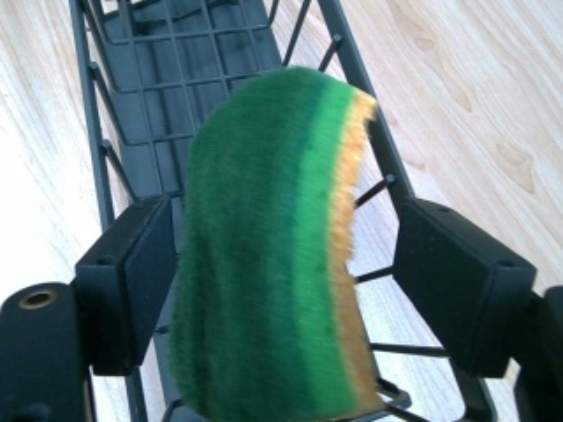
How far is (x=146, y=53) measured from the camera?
0.204 metres

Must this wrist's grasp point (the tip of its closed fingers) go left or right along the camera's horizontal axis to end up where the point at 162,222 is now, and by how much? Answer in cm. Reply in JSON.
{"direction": "left", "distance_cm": 2.9}

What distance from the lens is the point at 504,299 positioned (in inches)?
2.78

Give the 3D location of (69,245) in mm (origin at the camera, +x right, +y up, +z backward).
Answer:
(-108, -18, -188)

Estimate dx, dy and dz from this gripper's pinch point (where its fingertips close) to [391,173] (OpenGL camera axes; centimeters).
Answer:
(3.2, 1.8, -0.5)

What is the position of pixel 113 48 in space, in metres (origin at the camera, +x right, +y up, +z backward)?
(-0.091, 0.089, -0.201)

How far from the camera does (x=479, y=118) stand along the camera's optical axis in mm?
269

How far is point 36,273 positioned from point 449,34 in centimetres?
31.0

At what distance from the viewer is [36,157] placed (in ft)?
0.644

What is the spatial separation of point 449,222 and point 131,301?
68mm

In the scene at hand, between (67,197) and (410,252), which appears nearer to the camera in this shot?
(410,252)

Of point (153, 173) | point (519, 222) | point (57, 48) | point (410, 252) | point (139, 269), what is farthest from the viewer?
point (519, 222)

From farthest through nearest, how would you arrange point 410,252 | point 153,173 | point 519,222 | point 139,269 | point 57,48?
point 519,222 > point 57,48 > point 153,173 > point 410,252 > point 139,269

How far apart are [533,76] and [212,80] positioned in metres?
0.242

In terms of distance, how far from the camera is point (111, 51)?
20.0 centimetres

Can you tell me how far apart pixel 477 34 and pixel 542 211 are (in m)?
0.138

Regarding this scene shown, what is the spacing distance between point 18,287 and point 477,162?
277mm

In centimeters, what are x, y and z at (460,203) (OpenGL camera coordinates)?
(11.0, 0.5, -24.6)

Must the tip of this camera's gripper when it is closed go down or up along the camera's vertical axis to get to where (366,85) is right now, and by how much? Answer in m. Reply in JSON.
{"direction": "up", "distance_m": 0.049}

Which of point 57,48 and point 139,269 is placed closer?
point 139,269

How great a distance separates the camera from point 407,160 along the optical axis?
246 millimetres

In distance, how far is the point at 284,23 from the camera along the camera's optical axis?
0.257m

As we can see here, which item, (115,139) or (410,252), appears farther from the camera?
(115,139)

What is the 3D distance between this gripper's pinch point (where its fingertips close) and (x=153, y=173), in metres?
0.101

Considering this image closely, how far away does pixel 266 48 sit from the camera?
0.209m

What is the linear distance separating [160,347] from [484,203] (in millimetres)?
210

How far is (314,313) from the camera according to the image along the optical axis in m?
0.077
